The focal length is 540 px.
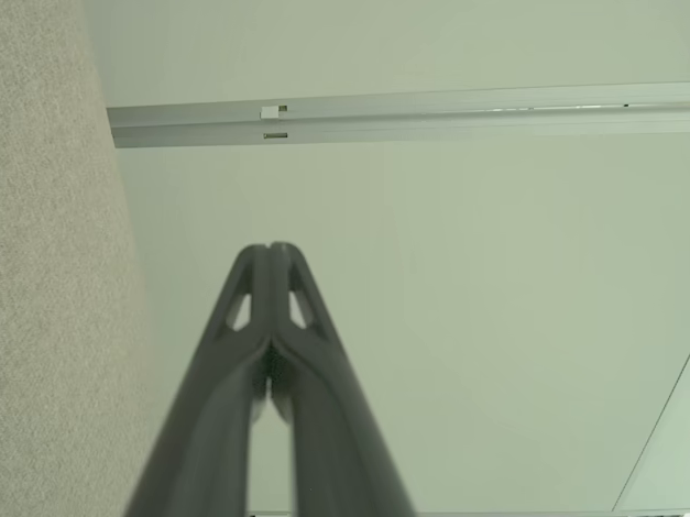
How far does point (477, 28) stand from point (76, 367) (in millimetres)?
627

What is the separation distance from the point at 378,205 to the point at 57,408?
0.613 m

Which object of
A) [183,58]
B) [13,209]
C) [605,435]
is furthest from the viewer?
[605,435]

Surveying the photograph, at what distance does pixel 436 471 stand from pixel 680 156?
0.757m

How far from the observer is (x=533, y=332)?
3.243 feet

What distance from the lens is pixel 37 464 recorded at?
0.267 metres

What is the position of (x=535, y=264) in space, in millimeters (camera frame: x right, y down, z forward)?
(303, 7, 909)

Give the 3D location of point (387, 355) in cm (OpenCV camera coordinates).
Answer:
(8.0, 17.4, 100.6)

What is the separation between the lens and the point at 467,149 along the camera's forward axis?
0.785 metres

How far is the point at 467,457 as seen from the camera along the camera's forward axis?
1.169 metres

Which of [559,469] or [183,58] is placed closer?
[183,58]

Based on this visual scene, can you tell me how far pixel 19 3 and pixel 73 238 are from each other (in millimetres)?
139

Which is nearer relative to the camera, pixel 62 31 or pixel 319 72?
pixel 62 31

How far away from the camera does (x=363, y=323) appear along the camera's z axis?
3.169 feet

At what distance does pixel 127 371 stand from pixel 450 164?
555 mm

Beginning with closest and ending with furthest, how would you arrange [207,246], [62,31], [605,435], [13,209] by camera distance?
[13,209], [62,31], [207,246], [605,435]

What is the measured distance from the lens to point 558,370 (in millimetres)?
1042

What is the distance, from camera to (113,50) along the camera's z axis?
666 mm

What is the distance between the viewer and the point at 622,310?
970 mm

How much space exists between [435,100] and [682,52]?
315 mm

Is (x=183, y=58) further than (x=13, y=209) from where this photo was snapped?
Yes

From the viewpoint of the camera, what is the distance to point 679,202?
33.75 inches

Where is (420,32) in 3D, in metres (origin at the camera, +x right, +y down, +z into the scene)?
(0.101, -0.293, 0.696)
